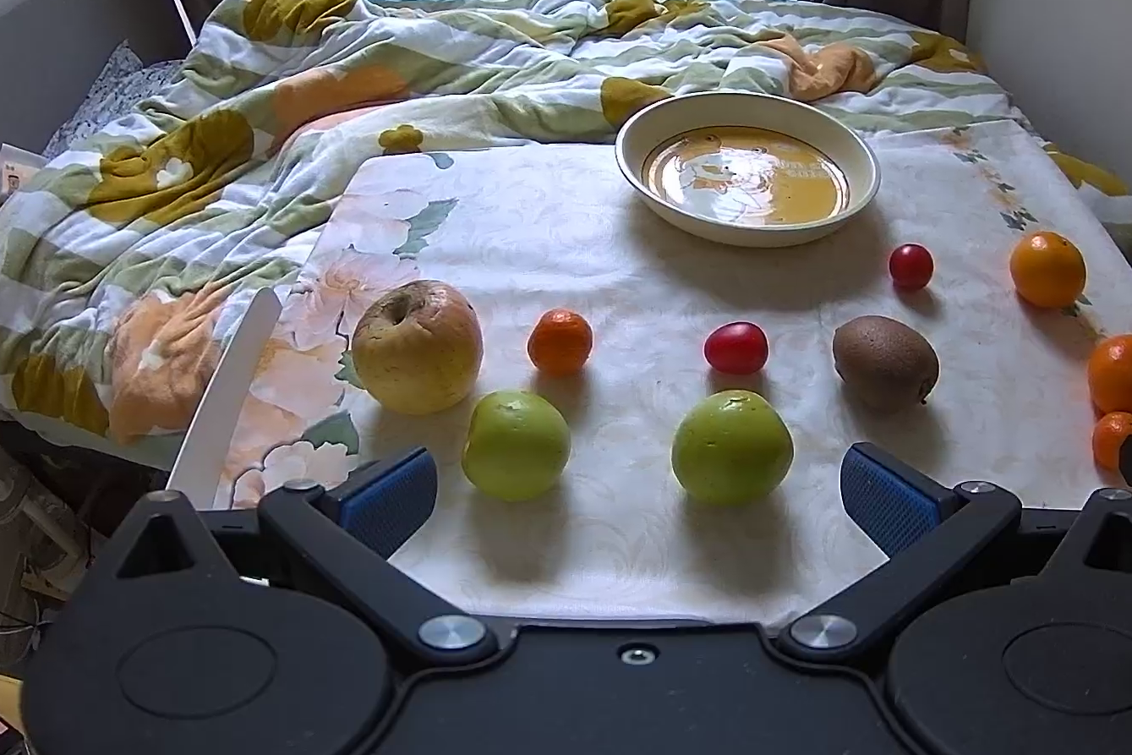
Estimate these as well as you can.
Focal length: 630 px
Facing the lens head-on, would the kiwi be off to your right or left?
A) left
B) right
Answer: A) left
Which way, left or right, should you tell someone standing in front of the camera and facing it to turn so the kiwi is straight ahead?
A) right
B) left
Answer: B) left
